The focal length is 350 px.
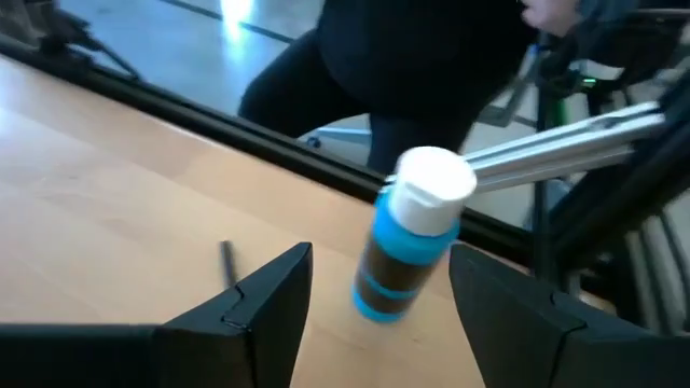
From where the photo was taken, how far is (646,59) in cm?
33.2

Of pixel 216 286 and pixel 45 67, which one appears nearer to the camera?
pixel 216 286

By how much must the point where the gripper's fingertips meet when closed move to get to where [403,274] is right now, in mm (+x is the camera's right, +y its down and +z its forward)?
(13, 13, 37)

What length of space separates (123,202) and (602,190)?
0.888 feet

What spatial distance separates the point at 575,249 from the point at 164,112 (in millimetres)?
299

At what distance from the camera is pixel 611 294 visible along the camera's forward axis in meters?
0.209

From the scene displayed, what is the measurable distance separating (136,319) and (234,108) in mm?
1588

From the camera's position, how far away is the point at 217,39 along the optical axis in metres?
2.035

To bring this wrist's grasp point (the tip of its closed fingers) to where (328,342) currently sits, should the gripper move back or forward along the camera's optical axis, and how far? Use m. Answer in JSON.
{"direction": "forward", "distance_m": 0.066}

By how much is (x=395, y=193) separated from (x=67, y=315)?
16.7cm

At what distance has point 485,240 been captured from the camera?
0.774 ft

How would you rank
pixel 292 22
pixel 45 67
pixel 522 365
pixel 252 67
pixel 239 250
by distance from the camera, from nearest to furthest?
1. pixel 522 365
2. pixel 239 250
3. pixel 45 67
4. pixel 252 67
5. pixel 292 22

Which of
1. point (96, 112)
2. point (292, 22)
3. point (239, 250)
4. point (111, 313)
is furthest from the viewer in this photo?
point (292, 22)

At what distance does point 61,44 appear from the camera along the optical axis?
288mm

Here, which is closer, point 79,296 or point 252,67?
point 79,296

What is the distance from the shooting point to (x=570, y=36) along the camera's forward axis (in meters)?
0.348

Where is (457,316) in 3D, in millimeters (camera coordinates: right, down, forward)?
(61, 67, 195)

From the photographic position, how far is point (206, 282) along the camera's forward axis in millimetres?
186

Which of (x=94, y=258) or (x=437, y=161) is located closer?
(x=437, y=161)

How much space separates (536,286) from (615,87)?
382mm

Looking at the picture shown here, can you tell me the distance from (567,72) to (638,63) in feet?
0.199

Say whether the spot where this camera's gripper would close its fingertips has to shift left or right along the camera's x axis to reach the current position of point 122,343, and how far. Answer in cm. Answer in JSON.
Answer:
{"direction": "left", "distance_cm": 3.3}

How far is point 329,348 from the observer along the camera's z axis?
17.4cm

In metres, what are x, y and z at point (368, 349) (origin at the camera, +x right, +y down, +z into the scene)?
(0.010, 0.077, 0.176)

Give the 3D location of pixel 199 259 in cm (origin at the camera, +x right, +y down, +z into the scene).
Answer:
(-8.3, 3.5, 19.5)

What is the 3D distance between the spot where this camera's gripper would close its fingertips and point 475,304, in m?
0.032

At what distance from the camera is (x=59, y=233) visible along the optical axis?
193 mm
